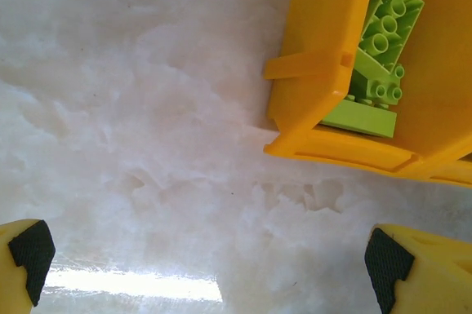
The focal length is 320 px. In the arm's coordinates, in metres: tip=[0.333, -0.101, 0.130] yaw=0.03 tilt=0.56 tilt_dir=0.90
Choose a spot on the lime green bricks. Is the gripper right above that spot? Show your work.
Lime green bricks: at (377, 45)
Going straight down, the gripper lands at: (137, 168)
Offset right in the image: about 0.155 m
Offset up in the image: about 0.082 m
Image right, in the arm's axes = (cos(yaw), sin(yaw)) = (cos(0.03), sin(0.03)) = (1.000, 0.030)
Image up, in the arm's axes = (-sin(yaw), cos(yaw)) = (-0.030, 1.000)
Move = offset right * image right + offset up * image up = 0.155 * (1.000, 0.030) + 0.082 * (-0.030, 1.000) = (0.153, 0.087) m
Target = tip + move = (0.333, -0.101) + (0.153, 0.087) = (0.486, -0.014) m
Length of the move = sqrt(0.153^2 + 0.087^2) = 0.176 m
Lined up (within 0.02 m)? 0.176 >= 0.02, so no
